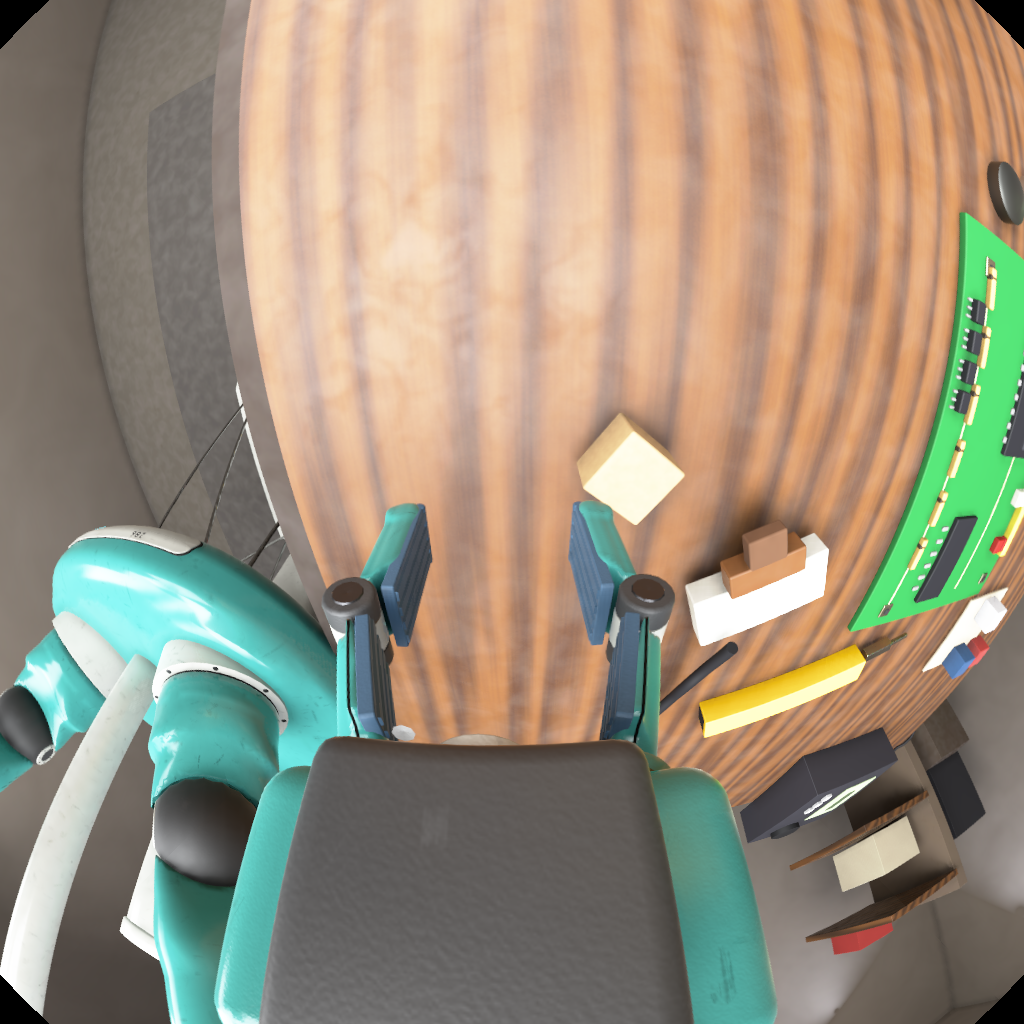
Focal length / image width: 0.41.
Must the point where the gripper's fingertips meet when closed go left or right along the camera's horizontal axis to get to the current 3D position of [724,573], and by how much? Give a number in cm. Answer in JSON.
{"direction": "right", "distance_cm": 16.8}

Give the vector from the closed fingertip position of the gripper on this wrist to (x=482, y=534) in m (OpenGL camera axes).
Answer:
(-0.018, -0.004, -0.182)

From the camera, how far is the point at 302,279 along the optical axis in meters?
0.216

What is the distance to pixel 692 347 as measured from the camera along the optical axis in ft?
0.780

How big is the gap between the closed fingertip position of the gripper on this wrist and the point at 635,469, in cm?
14.0

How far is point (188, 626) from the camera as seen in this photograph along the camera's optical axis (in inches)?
11.77

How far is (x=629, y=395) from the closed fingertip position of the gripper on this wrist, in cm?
17.2

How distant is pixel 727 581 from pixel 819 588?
11.1 cm

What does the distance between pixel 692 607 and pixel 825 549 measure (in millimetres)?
127

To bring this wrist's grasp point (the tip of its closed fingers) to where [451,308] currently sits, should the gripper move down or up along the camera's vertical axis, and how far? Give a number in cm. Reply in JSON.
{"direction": "up", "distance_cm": 13.7}

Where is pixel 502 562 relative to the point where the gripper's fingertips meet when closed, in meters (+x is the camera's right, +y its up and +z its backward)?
(-0.003, -0.027, -0.196)

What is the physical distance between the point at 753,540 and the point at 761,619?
4.12 inches

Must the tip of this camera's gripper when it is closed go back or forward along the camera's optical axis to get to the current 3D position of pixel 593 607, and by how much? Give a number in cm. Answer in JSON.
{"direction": "back", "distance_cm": 2.6}

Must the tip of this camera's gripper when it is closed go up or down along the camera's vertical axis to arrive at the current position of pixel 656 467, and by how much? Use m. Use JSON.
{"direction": "up", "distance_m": 0.041}

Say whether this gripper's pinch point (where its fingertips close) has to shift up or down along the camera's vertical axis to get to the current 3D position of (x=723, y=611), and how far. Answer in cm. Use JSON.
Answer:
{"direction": "down", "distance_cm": 6.9}

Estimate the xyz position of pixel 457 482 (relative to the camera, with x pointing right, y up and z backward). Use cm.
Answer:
(-3.9, 2.1, -29.4)

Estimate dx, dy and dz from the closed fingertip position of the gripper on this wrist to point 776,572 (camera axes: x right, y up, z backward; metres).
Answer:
(0.209, -0.033, -0.139)

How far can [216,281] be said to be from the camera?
0.842 meters

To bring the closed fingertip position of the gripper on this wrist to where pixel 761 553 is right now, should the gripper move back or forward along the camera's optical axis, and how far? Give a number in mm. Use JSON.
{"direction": "forward", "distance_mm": 129}

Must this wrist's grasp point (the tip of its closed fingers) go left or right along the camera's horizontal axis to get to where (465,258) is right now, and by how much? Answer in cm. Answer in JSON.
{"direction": "left", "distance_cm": 2.3}
